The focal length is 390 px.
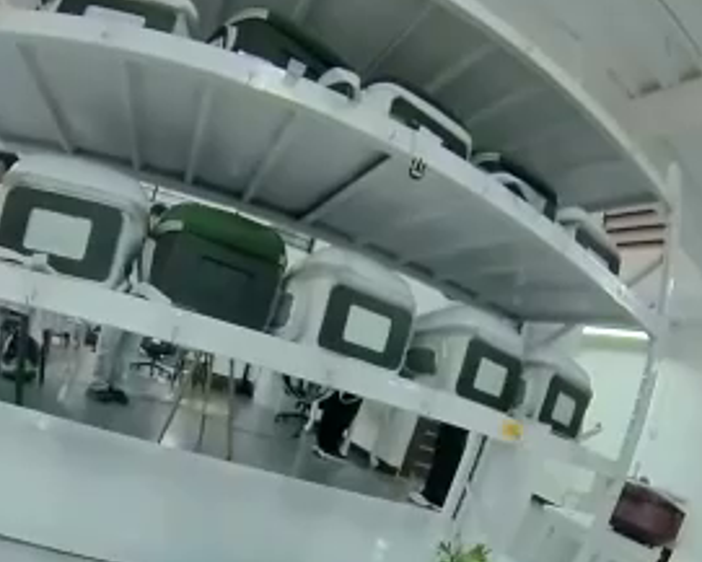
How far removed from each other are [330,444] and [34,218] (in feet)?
11.491

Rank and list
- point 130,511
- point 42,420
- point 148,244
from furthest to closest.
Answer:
point 42,420 → point 148,244 → point 130,511

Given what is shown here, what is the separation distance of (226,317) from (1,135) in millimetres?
931

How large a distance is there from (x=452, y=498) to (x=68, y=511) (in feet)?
4.975

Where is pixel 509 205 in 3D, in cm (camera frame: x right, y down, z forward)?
(31.8, -15.8, 84.5)

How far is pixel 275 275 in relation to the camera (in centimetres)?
84.8

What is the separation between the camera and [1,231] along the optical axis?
21.91 inches

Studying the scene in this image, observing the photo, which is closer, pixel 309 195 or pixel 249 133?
pixel 249 133

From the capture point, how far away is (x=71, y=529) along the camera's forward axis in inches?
16.05

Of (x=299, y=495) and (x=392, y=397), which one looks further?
(x=299, y=495)

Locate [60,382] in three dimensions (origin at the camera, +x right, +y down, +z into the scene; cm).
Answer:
(-259.8, 78.4, 281.6)

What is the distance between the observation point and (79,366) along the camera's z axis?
3.221 meters

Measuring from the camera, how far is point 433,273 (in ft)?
4.865

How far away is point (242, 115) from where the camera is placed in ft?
2.561

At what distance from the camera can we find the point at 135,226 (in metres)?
0.700

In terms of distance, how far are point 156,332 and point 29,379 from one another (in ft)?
10.093

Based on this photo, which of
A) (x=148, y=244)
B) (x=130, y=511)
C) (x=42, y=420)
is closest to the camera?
(x=130, y=511)

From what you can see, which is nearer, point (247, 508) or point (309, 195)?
point (247, 508)

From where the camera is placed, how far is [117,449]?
84.9cm

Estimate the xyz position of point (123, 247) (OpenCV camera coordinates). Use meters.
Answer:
(-0.416, -0.086, 0.673)

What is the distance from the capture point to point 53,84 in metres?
0.675

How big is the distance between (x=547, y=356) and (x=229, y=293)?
2.969 ft

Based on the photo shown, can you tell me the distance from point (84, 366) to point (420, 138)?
12.664ft
